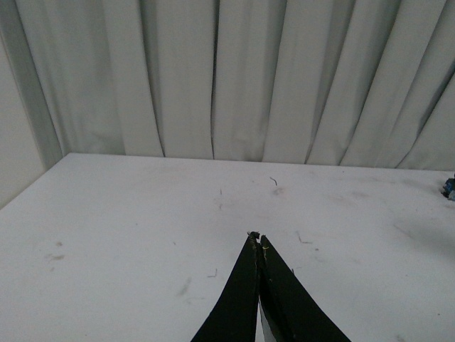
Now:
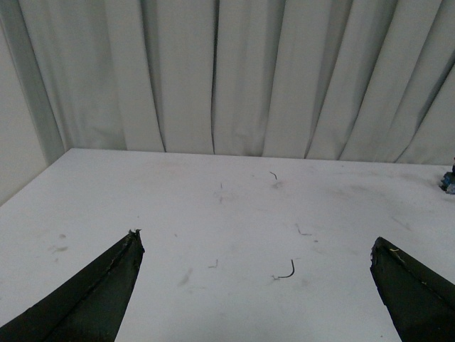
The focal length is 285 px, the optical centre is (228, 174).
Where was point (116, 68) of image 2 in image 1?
[115, 73]
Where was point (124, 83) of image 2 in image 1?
[123, 88]
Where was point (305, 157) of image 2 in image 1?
[305, 162]
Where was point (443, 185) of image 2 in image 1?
[445, 192]
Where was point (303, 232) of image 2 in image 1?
[304, 240]
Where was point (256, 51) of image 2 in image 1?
[256, 56]
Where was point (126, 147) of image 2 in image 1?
[124, 152]
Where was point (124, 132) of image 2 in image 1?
[122, 136]
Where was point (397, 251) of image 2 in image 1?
on the gripper
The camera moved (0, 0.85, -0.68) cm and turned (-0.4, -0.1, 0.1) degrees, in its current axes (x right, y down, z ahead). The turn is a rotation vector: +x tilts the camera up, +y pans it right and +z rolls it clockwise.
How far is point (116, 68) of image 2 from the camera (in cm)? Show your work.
Same point in image 1: (115, 73)
Lens distortion: small
With the camera's turn undone = (115, 73) rotated by (0.4, 0.1, -0.1) degrees = (115, 71)
Disparity in y = 71 − 68 = 3 px, too small to triangulate
Depth ≈ 57.0 cm
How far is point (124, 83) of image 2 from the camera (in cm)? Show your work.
Same point in image 1: (123, 88)
Lens distortion: small
With the camera's turn undone = (123, 88) rotated by (0.4, 0.1, -0.1) degrees = (123, 86)
Disparity in y = 86 − 83 = 3 px, too small to triangulate
Depth ≈ 59.0 cm
